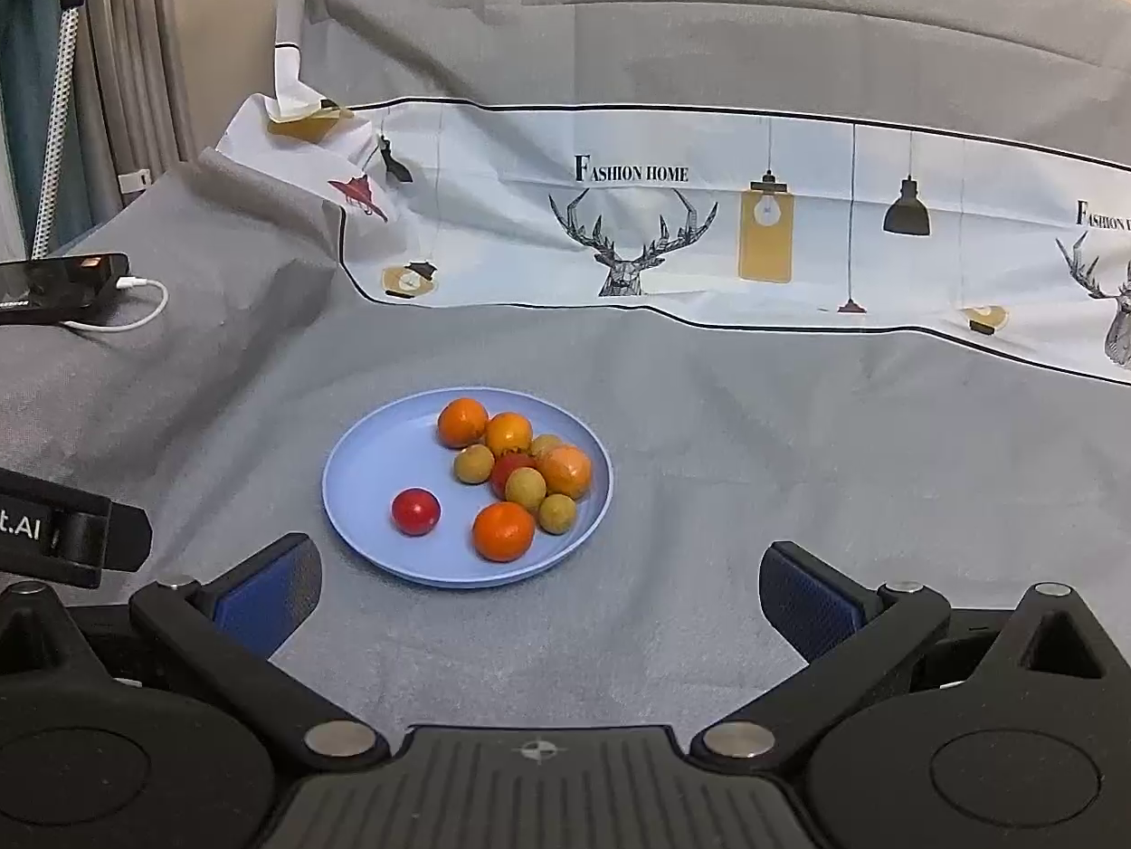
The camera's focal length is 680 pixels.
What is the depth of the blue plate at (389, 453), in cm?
45.5
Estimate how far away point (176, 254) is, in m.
0.465
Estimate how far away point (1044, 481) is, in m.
0.443
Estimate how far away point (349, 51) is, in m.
0.710
